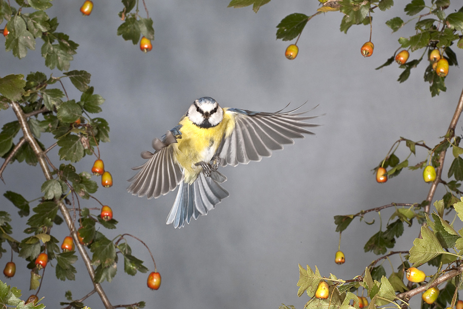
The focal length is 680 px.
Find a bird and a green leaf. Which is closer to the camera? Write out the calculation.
Bird: at (210, 152), depth ≈ 53.1 cm
Green leaf: at (19, 37), depth ≈ 59.5 cm
Compare the depths: 53.1 < 59.5
Closer to the camera: bird
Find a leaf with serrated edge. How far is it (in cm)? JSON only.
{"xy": [425, 247], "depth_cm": 42.7}
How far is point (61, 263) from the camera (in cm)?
63.8
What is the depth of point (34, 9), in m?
0.599
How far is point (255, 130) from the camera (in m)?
0.561
